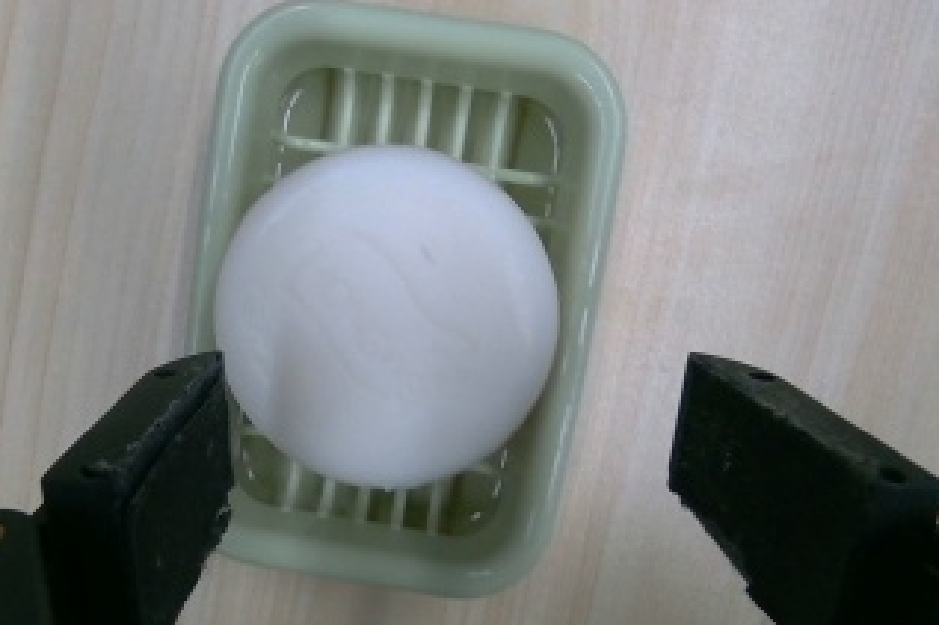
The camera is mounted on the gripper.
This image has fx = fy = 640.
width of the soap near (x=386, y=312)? Best guess: 6.3 centimetres.
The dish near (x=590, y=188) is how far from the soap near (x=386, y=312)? Best guess: 5.2 centimetres.
